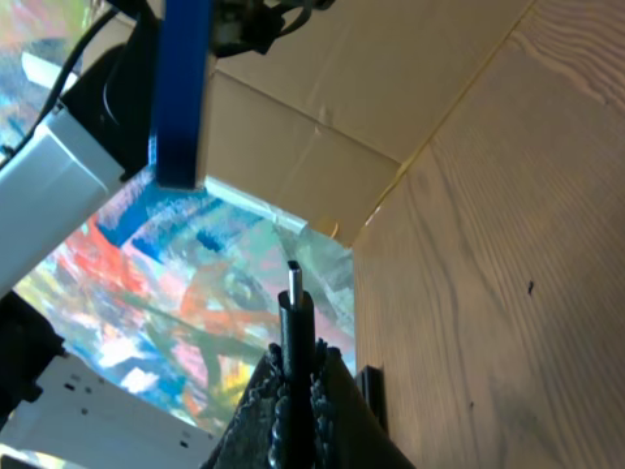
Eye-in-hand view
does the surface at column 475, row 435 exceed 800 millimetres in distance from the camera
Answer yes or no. no
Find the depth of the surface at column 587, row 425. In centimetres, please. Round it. Roughly 29 centimetres from the viewpoint.
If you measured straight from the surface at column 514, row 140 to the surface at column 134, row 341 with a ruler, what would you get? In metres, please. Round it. Best guess: 1.09 metres.
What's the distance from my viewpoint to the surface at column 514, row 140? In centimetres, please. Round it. Depth: 51 centimetres.
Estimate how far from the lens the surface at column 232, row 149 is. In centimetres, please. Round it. About 80 centimetres from the camera.
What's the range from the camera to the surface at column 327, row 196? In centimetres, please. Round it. That's 85 centimetres.
